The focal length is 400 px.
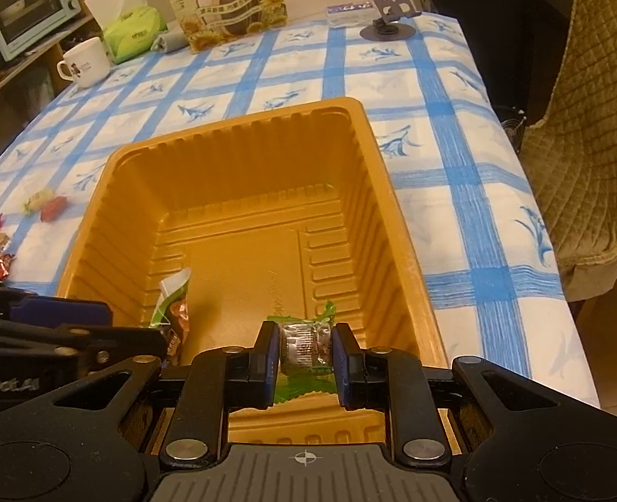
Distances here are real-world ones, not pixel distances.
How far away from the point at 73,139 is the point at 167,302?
1.385 feet

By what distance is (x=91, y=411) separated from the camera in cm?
6.3

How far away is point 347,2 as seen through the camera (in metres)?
0.700

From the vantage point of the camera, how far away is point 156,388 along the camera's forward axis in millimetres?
83

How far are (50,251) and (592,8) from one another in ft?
3.188

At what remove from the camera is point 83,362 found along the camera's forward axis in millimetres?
119

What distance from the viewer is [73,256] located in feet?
0.786

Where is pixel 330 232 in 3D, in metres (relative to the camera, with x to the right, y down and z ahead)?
(0.017, -0.014, 0.304)

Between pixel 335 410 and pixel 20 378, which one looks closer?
pixel 20 378

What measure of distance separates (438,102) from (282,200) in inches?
8.17

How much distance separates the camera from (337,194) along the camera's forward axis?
327 mm

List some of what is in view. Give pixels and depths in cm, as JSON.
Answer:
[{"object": "checked tablecloth", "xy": [468, 163], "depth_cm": 32.5}, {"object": "orange plastic tray", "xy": [246, 163], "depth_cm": 32.5}, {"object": "green-wrapped candy", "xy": [303, 344], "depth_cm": 13.3}]

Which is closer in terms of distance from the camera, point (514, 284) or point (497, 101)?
point (514, 284)

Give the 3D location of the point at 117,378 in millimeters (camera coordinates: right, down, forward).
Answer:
(-43, 29, 81)

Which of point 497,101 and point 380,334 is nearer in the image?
point 380,334

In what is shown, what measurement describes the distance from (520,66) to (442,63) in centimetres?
66.1

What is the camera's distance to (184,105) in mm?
501

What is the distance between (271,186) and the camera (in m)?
0.337
